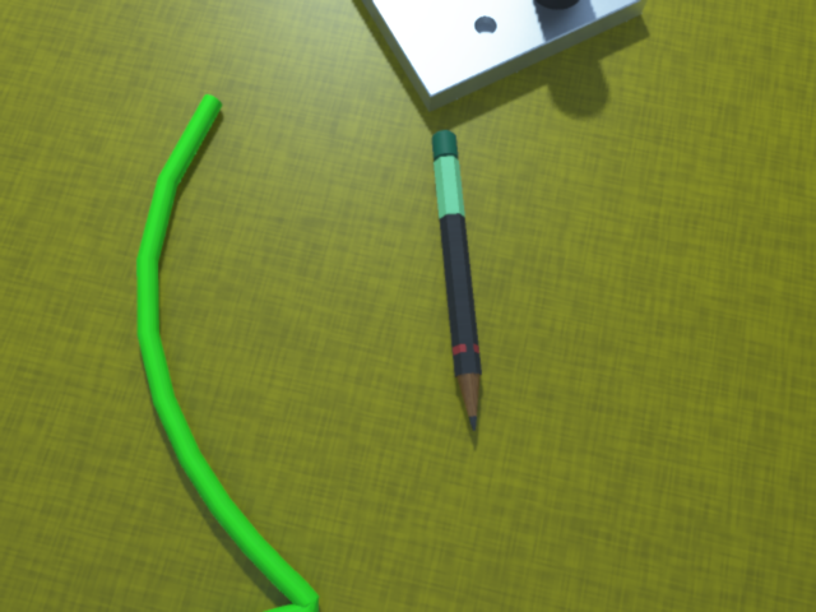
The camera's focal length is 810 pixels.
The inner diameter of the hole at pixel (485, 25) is 0.8 centimeters.
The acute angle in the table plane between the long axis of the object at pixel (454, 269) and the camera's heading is 7°.
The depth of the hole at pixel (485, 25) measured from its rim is 0.4 centimeters.
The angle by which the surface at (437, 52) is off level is 0°.
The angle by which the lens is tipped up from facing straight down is 17°.
